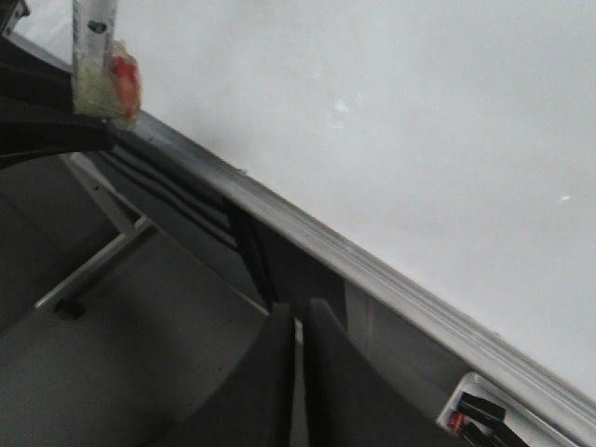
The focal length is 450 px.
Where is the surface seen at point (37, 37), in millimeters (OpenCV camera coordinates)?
(-227, -152, 396)

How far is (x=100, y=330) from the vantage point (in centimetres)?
121.8

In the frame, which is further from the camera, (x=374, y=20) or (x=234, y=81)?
(x=234, y=81)

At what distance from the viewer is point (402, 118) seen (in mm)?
225

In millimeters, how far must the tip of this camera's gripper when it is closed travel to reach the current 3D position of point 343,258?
133

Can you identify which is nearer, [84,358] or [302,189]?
[302,189]

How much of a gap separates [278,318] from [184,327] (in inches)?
46.08

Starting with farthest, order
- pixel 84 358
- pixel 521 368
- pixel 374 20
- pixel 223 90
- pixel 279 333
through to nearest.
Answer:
pixel 84 358 > pixel 223 90 > pixel 374 20 > pixel 521 368 > pixel 279 333

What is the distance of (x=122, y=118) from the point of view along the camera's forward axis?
0.782 ft

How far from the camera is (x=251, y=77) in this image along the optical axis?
27.4 cm

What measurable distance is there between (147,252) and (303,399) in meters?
1.301

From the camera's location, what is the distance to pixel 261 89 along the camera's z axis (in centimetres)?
27.2

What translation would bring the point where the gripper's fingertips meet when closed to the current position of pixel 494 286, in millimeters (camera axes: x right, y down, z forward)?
(87, 1, 92)

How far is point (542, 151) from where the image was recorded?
19.3 cm

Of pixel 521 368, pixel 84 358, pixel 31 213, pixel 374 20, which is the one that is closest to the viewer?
pixel 521 368

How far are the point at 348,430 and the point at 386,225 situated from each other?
0.180 meters

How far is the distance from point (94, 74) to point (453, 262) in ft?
0.618

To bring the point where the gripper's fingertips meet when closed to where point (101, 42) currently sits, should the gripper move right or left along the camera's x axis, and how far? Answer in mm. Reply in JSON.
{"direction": "left", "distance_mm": 83}

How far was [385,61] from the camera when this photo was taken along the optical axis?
0.227m

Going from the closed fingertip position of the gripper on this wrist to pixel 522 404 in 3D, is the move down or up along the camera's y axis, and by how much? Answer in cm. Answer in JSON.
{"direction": "down", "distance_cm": 5.1}

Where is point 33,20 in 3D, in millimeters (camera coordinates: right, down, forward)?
(-232, -168, 399)

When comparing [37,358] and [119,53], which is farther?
[37,358]

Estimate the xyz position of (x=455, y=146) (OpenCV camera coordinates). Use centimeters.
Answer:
(7.1, -3.1, 21.2)

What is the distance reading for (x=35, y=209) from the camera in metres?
1.056

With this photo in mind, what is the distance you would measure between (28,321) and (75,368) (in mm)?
211

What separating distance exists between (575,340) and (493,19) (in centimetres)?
14.0

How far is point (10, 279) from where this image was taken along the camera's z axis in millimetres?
1132
